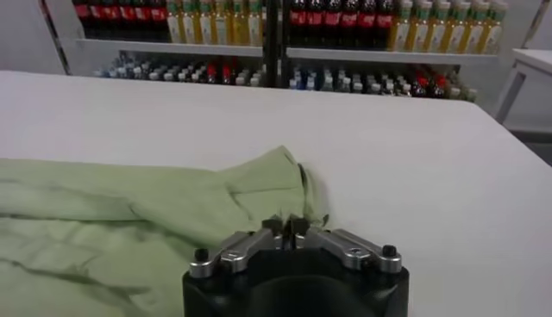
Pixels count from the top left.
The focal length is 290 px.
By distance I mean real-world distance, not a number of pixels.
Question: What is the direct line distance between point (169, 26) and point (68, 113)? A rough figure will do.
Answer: around 37 inches

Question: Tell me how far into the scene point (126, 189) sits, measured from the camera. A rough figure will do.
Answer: around 13 inches

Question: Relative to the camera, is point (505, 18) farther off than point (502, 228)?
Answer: yes

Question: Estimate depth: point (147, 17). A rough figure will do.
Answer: around 49 inches

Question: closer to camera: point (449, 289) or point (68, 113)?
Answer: point (449, 289)

